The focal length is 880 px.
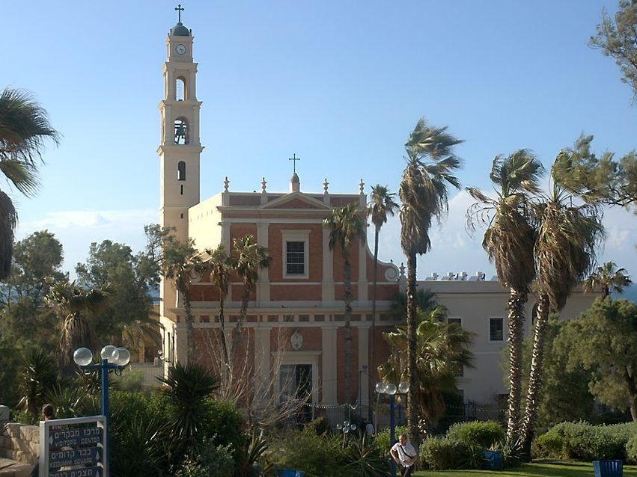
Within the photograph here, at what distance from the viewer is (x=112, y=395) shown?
50.8 feet

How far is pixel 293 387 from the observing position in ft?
126

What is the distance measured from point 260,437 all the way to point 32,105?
871cm

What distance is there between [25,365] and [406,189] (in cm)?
1424

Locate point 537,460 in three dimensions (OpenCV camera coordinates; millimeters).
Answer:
(6177, 6272, 24937)

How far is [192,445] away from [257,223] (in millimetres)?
23976

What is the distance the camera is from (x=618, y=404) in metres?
32.0

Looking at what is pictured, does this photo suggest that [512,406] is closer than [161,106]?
Yes

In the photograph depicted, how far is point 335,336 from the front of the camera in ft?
128

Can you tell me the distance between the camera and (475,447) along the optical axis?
23.6 m

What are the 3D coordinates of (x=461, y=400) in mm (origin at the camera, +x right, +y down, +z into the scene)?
(6353, 7202, 39314)

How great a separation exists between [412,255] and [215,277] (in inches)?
423

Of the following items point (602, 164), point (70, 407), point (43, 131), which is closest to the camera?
point (70, 407)

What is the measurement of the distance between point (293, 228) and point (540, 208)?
1639cm

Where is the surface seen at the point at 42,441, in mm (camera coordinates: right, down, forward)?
(-3807, 2801, 12135)

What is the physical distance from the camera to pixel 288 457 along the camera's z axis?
57.4 feet

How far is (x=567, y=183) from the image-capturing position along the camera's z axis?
2347 centimetres

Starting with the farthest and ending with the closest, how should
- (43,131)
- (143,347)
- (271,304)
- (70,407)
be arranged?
(143,347)
(271,304)
(43,131)
(70,407)

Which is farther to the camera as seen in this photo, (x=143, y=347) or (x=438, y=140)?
(x=143, y=347)

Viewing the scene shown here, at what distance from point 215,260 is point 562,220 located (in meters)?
16.9

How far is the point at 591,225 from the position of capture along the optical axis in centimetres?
2345

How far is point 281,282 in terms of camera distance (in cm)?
3892

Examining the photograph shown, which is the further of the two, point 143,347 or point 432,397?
point 143,347
